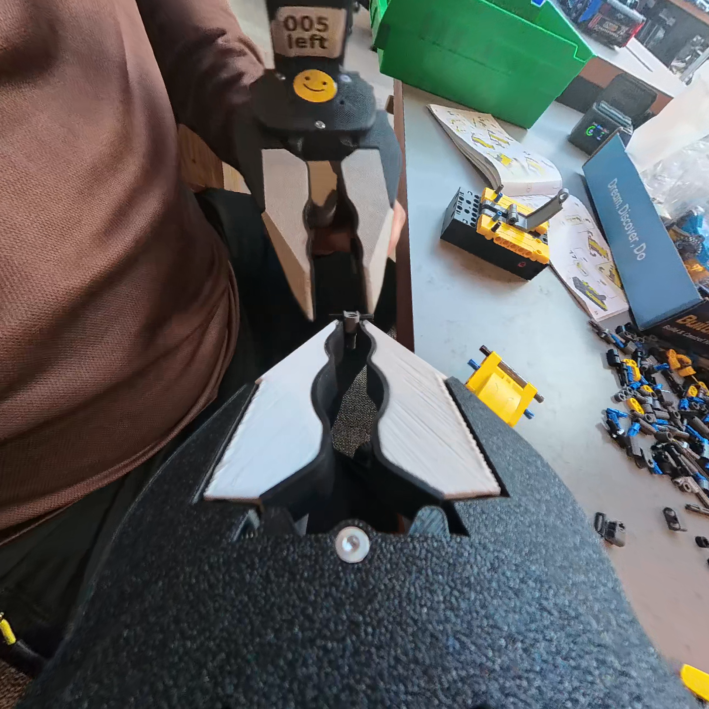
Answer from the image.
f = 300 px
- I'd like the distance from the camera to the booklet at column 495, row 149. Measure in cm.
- 38.4 centimeters
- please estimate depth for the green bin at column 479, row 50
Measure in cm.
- 39.6 centimeters
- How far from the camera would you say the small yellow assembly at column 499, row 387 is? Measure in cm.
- 19.5 centimeters
